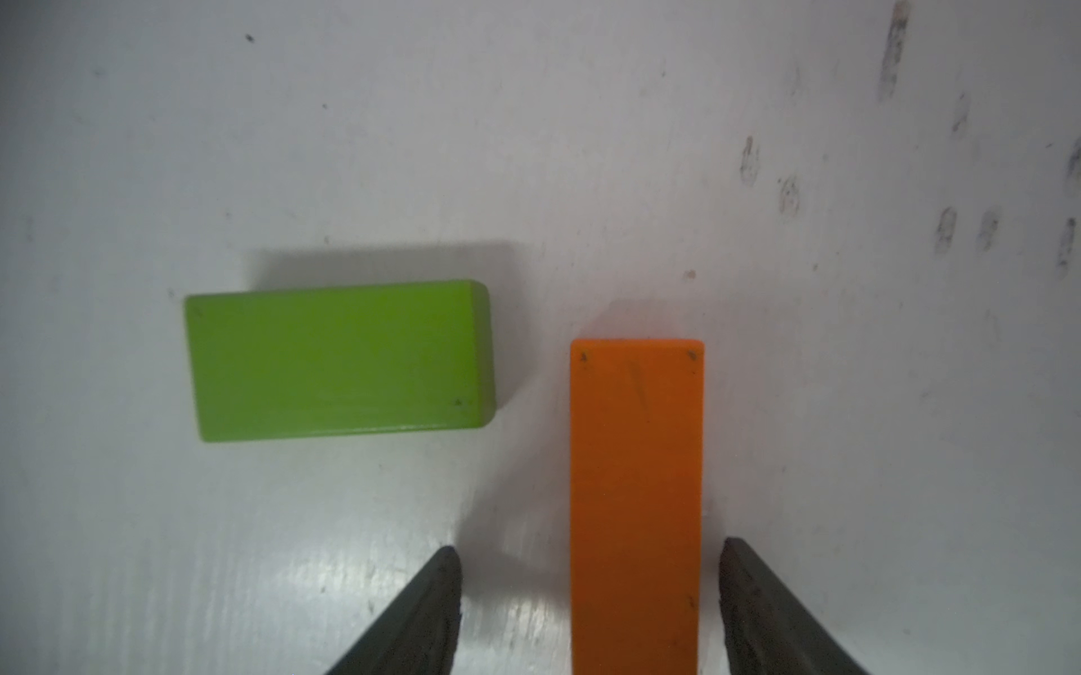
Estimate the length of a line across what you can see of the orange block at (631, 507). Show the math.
Actual size: about 2.7 cm
Opposite edges: (570, 507), (701, 507)
Apparent size = 701 - 570 = 131 px
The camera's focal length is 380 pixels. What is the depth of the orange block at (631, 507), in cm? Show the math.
Distance from the camera = focal length * actual size / apparent size = 380 * 2.7 / 131 = 7.8 cm
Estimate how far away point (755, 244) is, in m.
0.092
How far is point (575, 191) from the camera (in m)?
0.090
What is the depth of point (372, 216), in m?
0.090
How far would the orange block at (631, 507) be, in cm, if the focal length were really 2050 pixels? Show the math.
Distance from the camera = focal length * actual size / apparent size = 2050 * 2.7 / 131 = 42.3 cm
